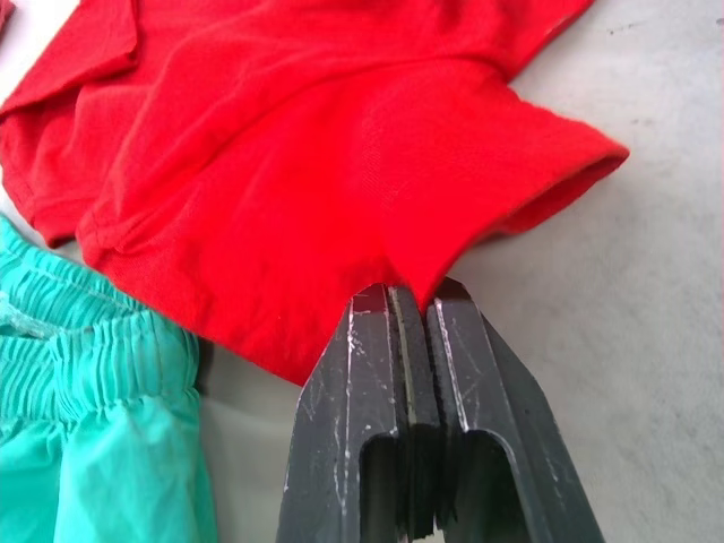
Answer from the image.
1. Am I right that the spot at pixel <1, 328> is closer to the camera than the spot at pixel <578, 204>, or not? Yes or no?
no
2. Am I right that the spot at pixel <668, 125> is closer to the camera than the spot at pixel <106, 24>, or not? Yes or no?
yes
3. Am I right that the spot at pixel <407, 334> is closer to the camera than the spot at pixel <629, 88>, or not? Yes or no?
yes
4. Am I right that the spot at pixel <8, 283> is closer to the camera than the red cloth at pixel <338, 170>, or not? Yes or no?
no
